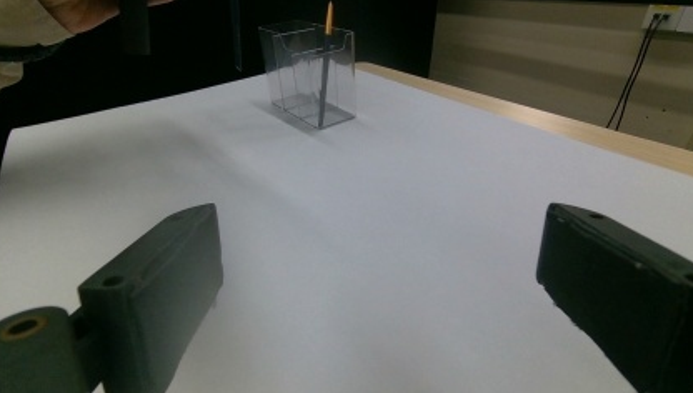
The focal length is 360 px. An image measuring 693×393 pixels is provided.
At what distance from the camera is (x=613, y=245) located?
6.8 centimetres

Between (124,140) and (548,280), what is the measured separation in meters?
0.478

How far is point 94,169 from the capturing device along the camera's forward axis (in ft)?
1.246

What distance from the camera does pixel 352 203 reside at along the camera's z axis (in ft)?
0.989

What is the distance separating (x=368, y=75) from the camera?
582 millimetres

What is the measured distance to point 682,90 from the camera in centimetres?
113.4

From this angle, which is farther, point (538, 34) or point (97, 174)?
point (538, 34)

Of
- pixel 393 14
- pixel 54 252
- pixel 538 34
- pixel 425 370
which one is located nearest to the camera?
pixel 425 370

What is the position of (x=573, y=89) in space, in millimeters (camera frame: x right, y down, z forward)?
(853, -403, 1344)

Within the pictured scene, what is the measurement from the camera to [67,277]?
0.823 feet

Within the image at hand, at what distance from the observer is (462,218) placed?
27.6cm

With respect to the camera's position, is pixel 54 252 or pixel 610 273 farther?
pixel 54 252

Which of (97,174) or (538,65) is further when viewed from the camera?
(538,65)

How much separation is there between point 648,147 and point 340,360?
0.412 meters

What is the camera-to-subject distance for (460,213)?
28.2cm

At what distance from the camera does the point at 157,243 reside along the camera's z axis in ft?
0.224

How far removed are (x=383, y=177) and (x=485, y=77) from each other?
4.777 feet

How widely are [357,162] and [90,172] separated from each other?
276 millimetres

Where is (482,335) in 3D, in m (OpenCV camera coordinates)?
(0.073, 0.075, 0.194)

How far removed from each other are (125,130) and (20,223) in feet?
0.615

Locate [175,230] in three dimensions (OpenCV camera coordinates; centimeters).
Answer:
(-3.5, 0.7, 7.4)

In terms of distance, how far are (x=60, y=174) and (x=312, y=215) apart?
0.286m

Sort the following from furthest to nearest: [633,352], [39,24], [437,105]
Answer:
1. [437,105]
2. [39,24]
3. [633,352]
